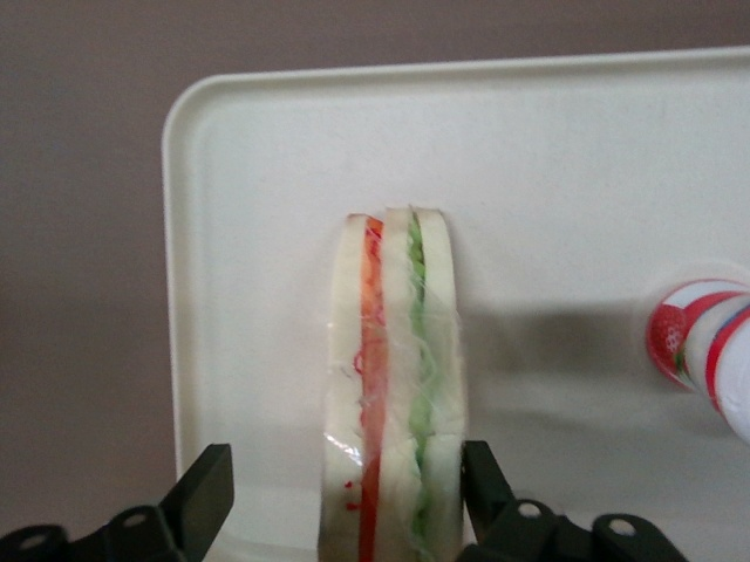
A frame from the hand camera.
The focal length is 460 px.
How far must you still advance to be level with the tray seen at [563, 176], in m? A rough figure will do. about 0.05 m
Which side would I find the sandwich seen at [393, 375] on relative to my fingers, left or right? right
Before grasping the tray seen at [563, 176], what lateral and vertical alignment move is needed, in m? A rough figure will do. right 0.09 m, up 0.09 m
